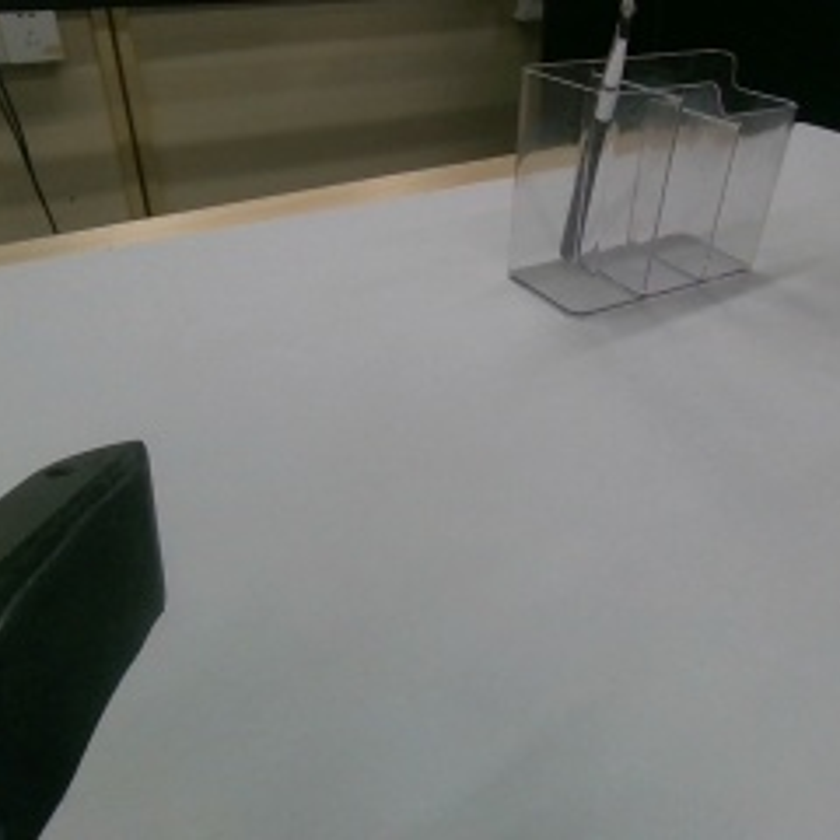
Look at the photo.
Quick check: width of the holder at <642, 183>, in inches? 5.2
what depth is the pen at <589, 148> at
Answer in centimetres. 31.5
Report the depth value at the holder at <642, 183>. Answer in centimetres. 33.1
